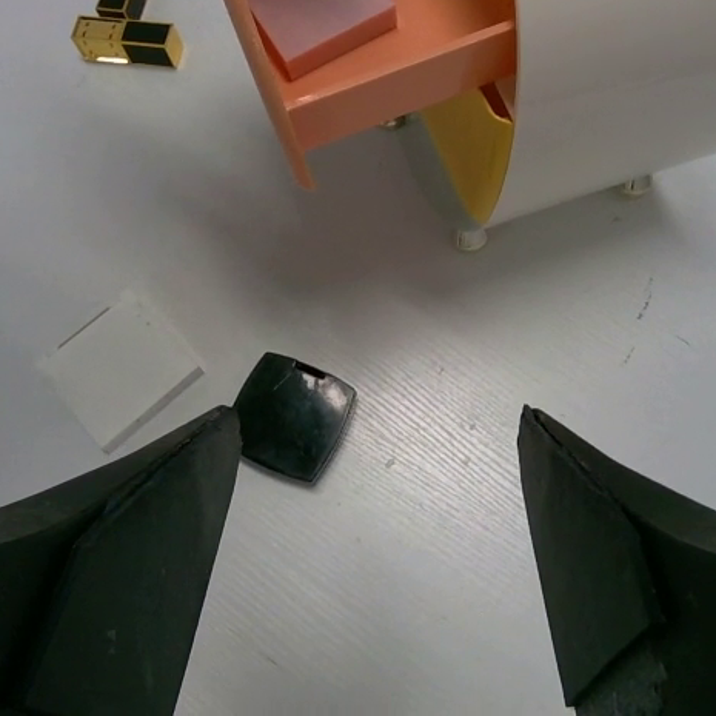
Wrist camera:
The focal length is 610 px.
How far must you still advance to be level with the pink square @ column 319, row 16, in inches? I'd say 7.1 inches.
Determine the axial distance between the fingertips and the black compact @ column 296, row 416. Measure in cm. Close to 11.9 centimeters.
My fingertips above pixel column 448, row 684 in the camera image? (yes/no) Yes.
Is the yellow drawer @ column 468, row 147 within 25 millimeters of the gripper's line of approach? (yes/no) no
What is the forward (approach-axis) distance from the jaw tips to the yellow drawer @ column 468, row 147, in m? Close to 0.175 meters.
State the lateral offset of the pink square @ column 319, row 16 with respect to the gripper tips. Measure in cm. Looks like 2.9 centimeters left.
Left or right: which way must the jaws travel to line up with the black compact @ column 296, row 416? left
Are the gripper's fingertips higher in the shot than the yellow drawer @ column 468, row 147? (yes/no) No.
